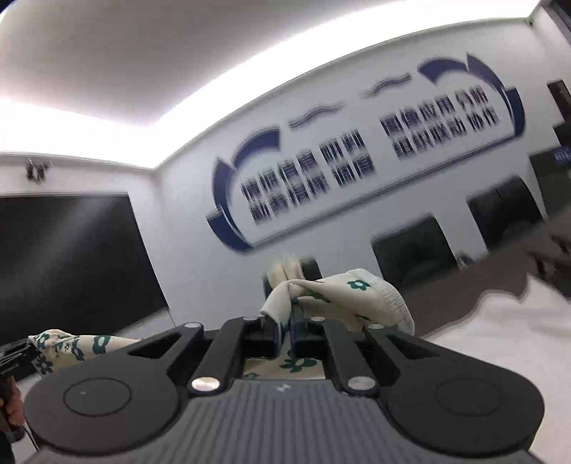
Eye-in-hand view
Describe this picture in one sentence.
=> A dark two-fingered gripper is near a pale cloth with a dark green pattern above a white surface, in a room with black chairs and blue lettering on the wall.
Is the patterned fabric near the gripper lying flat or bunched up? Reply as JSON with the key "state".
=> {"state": "bunched up"}
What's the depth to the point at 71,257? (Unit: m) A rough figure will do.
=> Its depth is about 1.7 m.
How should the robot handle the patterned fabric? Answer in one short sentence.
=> Pinch it gently by an edge and lift slowly so it doesn't snag.
